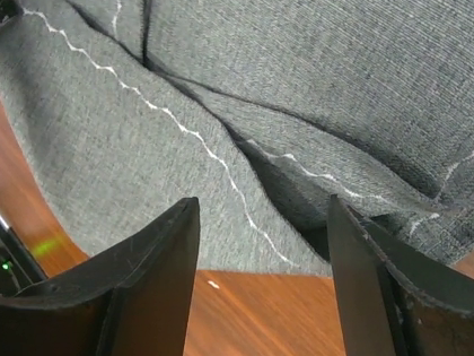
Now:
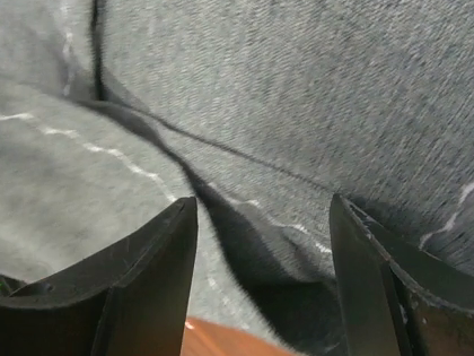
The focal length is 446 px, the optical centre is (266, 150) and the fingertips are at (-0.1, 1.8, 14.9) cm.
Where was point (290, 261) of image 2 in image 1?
[324, 207]
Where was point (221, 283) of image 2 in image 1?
[261, 218]
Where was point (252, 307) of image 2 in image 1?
[293, 233]
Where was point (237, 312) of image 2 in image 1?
[277, 243]
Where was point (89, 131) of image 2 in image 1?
[149, 90]
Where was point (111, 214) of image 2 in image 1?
[162, 168]
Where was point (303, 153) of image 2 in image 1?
[342, 101]
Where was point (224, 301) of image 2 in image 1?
[264, 235]
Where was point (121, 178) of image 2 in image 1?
[171, 135]
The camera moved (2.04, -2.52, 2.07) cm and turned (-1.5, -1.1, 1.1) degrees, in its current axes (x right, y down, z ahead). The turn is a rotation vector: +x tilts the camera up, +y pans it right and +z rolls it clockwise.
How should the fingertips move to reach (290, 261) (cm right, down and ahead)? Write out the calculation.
Same point in image 1: (324, 207)
Lens distortion: small
With the camera's turn undone = (324, 207) rotated by (1.5, 1.1, -1.1) degrees = (334, 194)
Disparity in y = 194 − 261 = -67 px
Pixels from centre = 194 − 150 = 44 px
Depth = (focal length × move down − pixels from centre × move ahead) / disparity = (446 × (-2.52) − 44 × 2.07) / (-67) = (-1123.92 − 91.08) / (-67) = -1215 / (-67) = 18.1 cm
Right of the camera = (x − centre x) × depth / focal length = (290 − 266) × 18.1 / 446 = 1.0 cm
Down from the camera = (y − centre y) × depth / focal length = (261 − 150) × 18.1 / 446 = 4.5 cm
Offset = (right, down, depth) − fingertips = (1.0, 4.5, 18.1) − (-0.1, 1.8, 14.9) = (1.1, 2.7, 3.2) cm
If I closed now, would that point be between the fingertips? no
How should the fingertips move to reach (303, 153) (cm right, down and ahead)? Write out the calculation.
Same point in image 1: (342, 101)
Lens distortion: small
With the camera's turn undone = (342, 101) rotated by (1.5, 1.1, -1.1) degrees = (350, 87)
Disparity in y = 87 − 153 = -66 px
Pixels from centre = 87 − 150 = -63 px
Depth = (focal length × move down − pixels from centre × move ahead) / disparity = (446 × (-2.52) − (-63) × 2.07) / (-66) = (-1123.92 − (-130.41)) / (-66) = -993.51 / (-66) = 15.1 cm
Right of the camera = (x − centre x) × depth / focal length = (303 − 266) × 15.1 / 446 = 1.3 cm
Down from the camera = (y − centre y) × depth / focal length = (153 − 150) × 15.1 / 446 = 0.1 cm
Offset = (right, down, depth) − fingertips = (1.3, 0.1, 15.1) − (-0.1, 1.8, 14.9) = (1.4, -1.7, 0.2) cm
If I closed now, would that point be between the fingertips? maybe
